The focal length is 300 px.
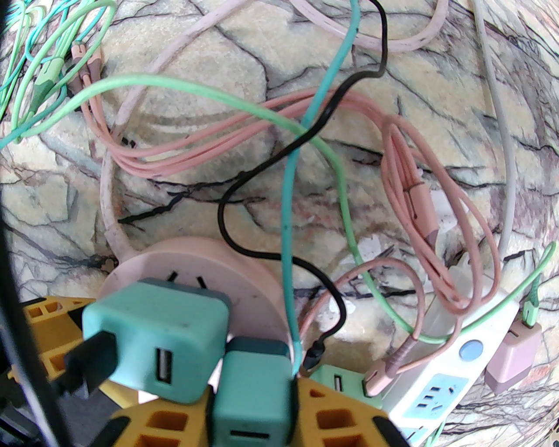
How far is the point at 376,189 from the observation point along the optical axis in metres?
0.13

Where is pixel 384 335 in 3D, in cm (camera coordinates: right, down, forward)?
(7.3, 6.0, 14.2)

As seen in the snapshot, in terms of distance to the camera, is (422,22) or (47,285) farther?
(47,285)

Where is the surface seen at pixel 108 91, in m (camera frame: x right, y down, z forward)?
(-0.080, -0.075, 0.135)

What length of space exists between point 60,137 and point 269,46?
0.13m

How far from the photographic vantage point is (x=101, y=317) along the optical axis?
0.07 meters

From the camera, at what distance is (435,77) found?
11.5cm

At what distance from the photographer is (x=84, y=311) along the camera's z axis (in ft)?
0.25

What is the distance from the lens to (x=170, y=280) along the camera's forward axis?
117 millimetres

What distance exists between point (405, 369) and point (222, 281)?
98 mm

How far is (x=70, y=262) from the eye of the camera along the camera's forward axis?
0.16m

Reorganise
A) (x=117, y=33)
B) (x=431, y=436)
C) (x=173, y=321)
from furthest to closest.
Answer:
1. (x=431, y=436)
2. (x=117, y=33)
3. (x=173, y=321)

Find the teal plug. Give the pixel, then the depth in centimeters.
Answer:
(254, 393), 7.5 centimeters

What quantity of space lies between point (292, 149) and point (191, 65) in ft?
0.23

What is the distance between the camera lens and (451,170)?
0.12m

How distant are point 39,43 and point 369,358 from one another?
30.6cm

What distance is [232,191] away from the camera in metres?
0.14

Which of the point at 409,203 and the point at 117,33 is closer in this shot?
the point at 409,203
